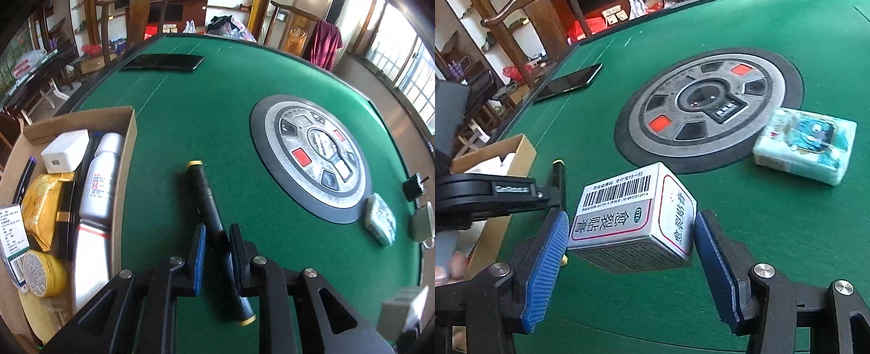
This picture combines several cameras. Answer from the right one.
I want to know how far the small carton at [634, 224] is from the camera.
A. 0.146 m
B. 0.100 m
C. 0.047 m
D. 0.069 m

B. 0.100 m

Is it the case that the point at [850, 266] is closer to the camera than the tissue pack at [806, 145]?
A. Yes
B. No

A. Yes

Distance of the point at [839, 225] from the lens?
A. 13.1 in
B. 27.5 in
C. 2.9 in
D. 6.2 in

D. 6.2 in

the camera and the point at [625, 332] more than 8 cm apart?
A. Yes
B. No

A. Yes

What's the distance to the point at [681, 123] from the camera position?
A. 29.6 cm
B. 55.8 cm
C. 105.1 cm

A. 29.6 cm

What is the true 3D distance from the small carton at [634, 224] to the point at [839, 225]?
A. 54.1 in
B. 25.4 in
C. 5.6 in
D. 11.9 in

C. 5.6 in

